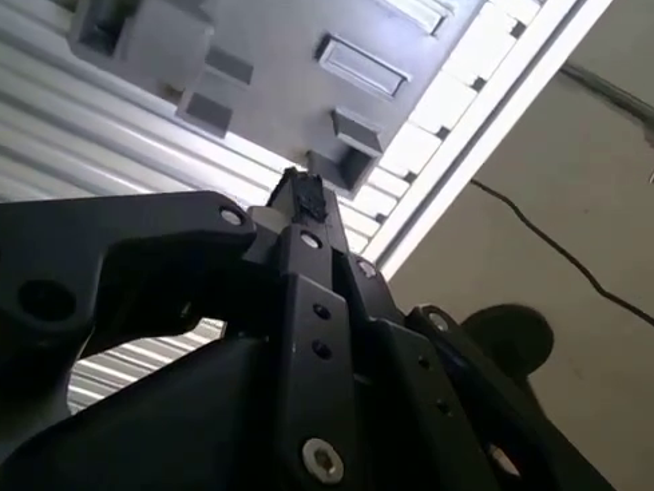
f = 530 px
**With the surface at column 335, row 59 as zero, what's the depth of the surface at column 516, row 202?**
Roughly 1.036 m farther from the camera.

**dist the surface at column 516, row 202 to the surface at column 324, row 351?**
Best guess: 1.364 m.

**Need the closer of the surface at column 324, row 351 and the surface at column 217, row 87 to the camera.**
the surface at column 324, row 351

**What distance separates the surface at column 352, row 75 from the camera?**
About 0.329 m.

